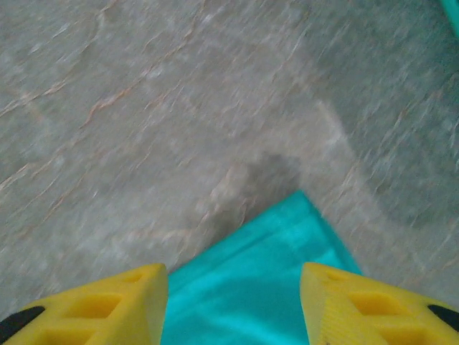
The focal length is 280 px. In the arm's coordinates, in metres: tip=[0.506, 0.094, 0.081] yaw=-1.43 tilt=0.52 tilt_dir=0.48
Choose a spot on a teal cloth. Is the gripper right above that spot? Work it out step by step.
Teal cloth: at (234, 295)
Spot straight below the gripper: (252, 240)
Error right in the image ~ -0.010 m
Error up in the image ~ -0.030 m
Image right, in the arm's axes = (cos(yaw), sin(yaw)) = (cos(-1.43), sin(-1.43)) = (0.140, -0.990)
Image up, in the arm's axes = (-sin(yaw), cos(yaw)) = (0.990, 0.140)
Move = error right * image right + error up * image up = -0.010 * (0.140, -0.990) + (-0.030) * (0.990, 0.140) = (-0.031, 0.006) m
New position = tip + move = (0.506, 0.094) + (-0.031, 0.006) = (0.475, 0.100) m
Distance to move = sqrt((-0.031)**2 + 0.006**2) = 0.032 m
Lined up (within 0.02 m)? 0.032 >= 0.02, so no
